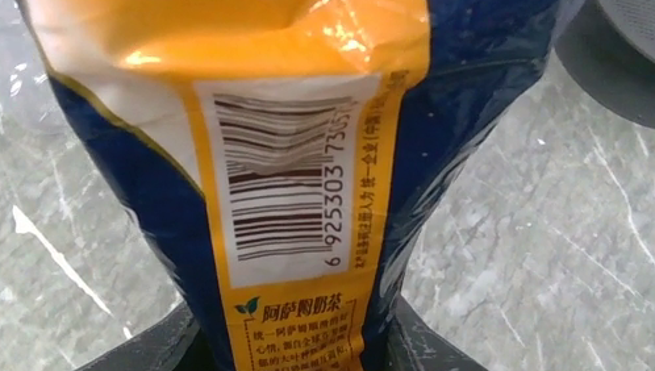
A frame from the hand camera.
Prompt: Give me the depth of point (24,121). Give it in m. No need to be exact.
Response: 0.41 metres.

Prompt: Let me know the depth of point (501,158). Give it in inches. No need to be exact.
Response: 18 inches.

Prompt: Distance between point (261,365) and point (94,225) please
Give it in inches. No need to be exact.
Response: 13 inches.

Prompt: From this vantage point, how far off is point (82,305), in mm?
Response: 360 millimetres.

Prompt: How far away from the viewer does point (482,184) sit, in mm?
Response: 450 millimetres.

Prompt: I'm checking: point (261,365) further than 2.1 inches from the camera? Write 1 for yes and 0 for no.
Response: 1

